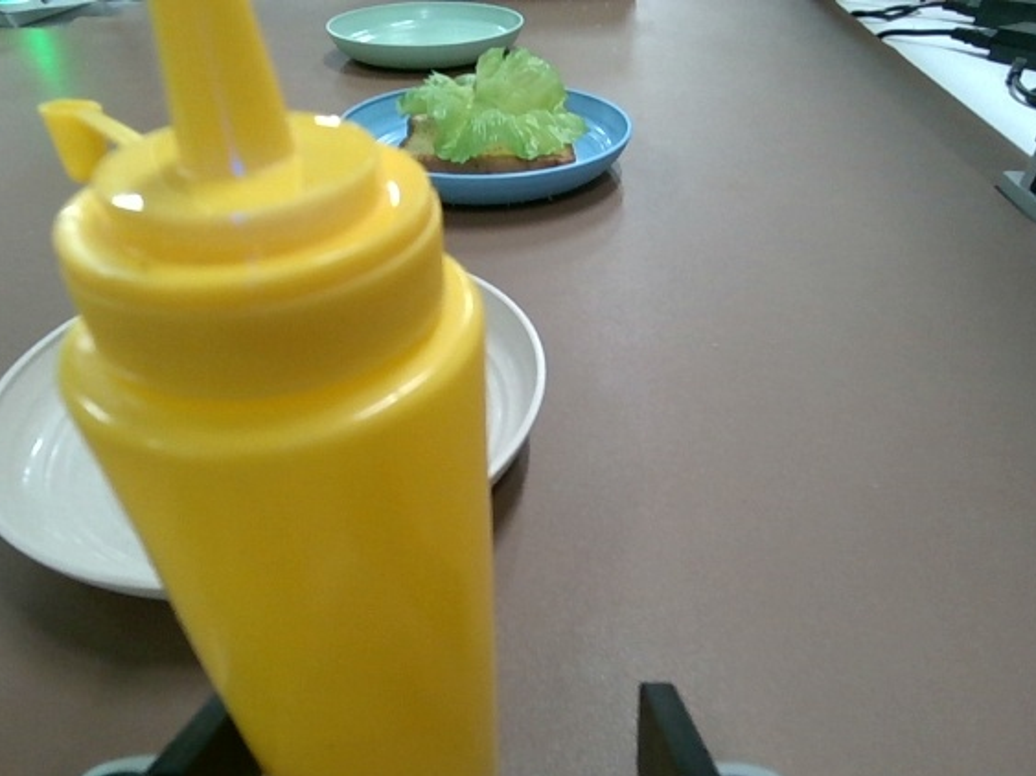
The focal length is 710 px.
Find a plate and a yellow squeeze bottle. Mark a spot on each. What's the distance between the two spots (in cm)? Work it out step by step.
Plate: pixel (41, 488), depth ~ 22.9 cm
Yellow squeeze bottle: pixel (273, 357), depth ~ 6.8 cm
Gap in the image plane ~ 13.0 cm
Depth gap = 22.9 - 6.8 = 16.1 cm
Total distance = sqrt(gap in the image plane**2 + depth gap**2) = sqrt(13.0**2 + 16.1**2) = 20.7 cm
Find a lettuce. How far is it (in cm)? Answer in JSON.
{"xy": [503, 109], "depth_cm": 46.3}
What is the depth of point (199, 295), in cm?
6.3
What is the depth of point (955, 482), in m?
0.251
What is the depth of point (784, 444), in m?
0.268
